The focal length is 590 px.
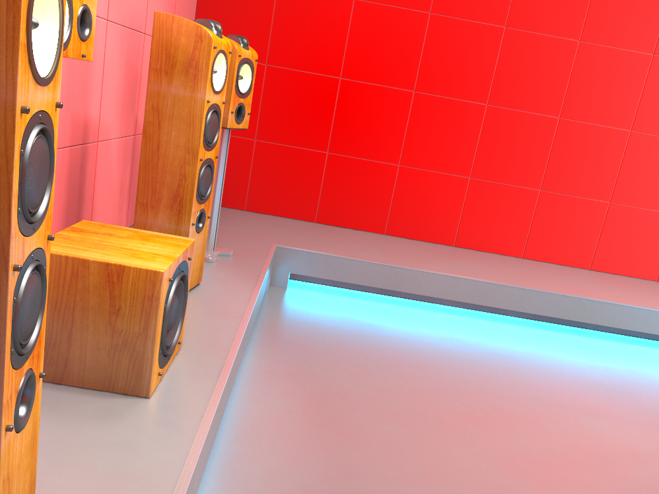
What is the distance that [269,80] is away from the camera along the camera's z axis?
389 cm

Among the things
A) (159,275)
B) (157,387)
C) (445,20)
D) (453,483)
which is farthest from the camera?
(445,20)

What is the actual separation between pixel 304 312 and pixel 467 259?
4.31 feet

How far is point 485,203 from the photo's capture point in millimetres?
4093

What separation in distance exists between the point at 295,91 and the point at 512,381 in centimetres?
232

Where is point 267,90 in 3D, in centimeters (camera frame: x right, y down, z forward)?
(-42, -105, 391)

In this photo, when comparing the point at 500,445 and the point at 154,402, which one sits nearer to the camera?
the point at 154,402

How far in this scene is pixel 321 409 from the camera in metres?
2.15

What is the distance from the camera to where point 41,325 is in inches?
38.9

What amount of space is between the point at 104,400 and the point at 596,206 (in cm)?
363

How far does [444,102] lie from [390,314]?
5.07ft

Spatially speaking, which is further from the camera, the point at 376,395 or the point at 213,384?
the point at 376,395

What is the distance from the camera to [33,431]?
1022 millimetres

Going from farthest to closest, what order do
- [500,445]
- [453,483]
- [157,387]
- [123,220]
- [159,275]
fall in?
[123,220] > [500,445] > [453,483] > [157,387] > [159,275]

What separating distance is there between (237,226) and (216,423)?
81.3 inches

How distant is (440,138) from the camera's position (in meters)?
3.99

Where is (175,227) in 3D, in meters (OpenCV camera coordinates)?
(-0.59, -0.07, 2.24)

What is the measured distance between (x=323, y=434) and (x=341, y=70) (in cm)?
261

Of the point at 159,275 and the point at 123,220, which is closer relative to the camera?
the point at 159,275

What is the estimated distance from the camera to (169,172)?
2.20 m

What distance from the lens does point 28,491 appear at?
1045mm

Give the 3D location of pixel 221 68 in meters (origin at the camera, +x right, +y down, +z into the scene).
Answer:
(-0.41, -0.68, 2.23)

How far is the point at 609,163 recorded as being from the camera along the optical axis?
159 inches
